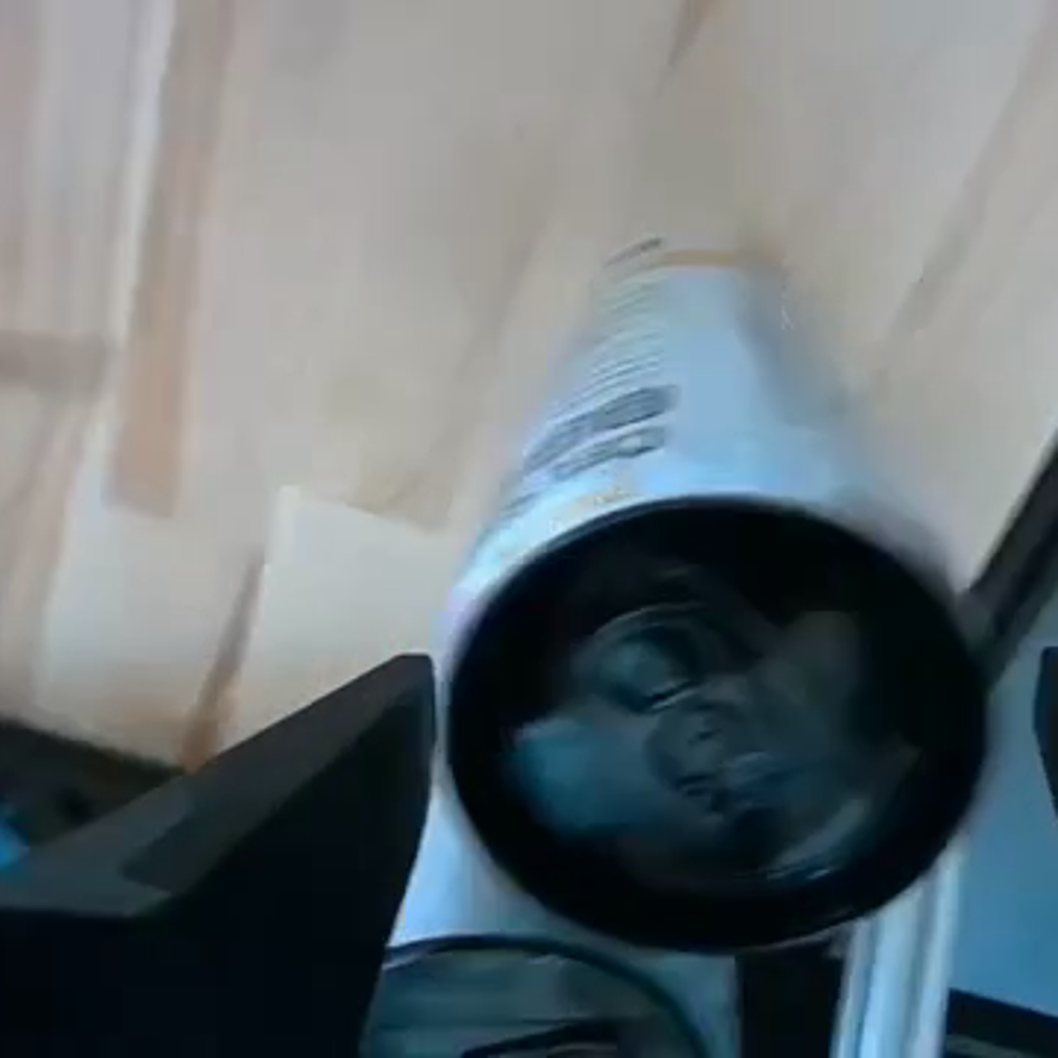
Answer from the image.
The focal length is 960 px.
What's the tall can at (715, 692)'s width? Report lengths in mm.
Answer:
58 millimeters or so.
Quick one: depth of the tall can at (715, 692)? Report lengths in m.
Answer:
Roughly 0.10 meters.
